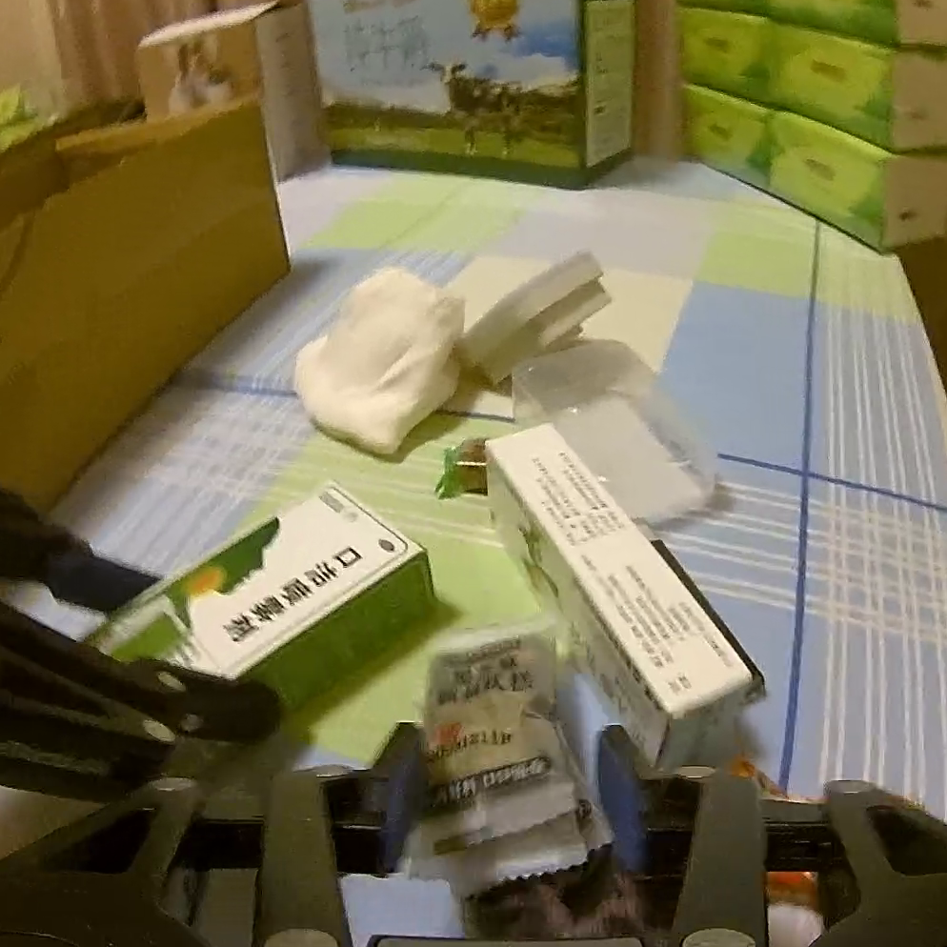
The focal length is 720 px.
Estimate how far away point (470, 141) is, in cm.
53.7
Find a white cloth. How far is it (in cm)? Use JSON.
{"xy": [380, 369], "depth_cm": 31.1}
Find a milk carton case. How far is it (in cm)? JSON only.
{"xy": [497, 68], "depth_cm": 47.5}
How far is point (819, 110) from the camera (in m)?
0.42
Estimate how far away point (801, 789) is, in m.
0.20
